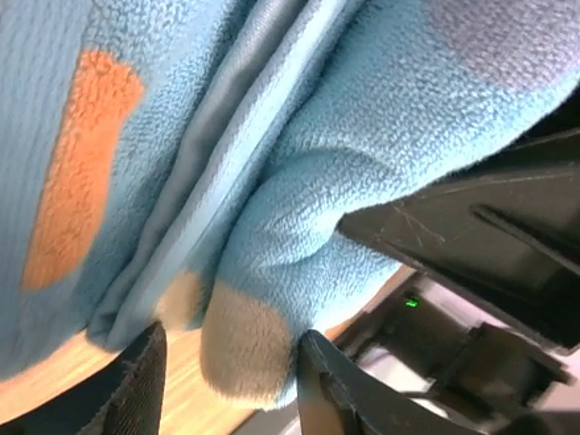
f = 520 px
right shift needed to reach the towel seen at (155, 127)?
No.
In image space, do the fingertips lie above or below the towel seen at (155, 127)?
The fingertips appear below the towel seen at (155, 127) in the photo.
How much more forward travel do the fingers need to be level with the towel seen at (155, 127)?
0.010 m in the pointing direction.
